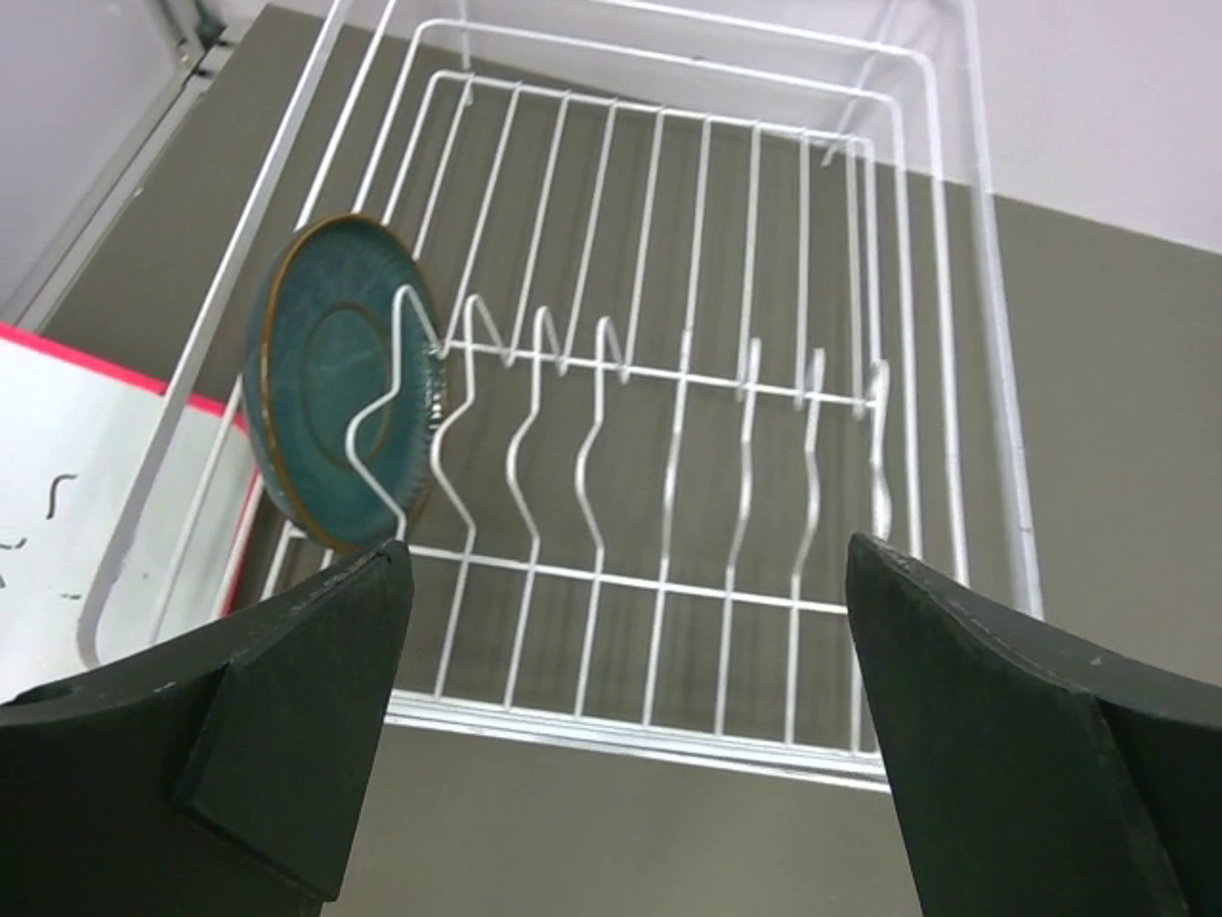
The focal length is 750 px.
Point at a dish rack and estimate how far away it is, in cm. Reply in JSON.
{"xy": [634, 597], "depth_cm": 35.3}
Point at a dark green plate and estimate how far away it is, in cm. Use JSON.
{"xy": [316, 367], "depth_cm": 29.2}
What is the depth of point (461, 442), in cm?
37.5
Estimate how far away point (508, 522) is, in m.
0.361
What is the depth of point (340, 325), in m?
0.303
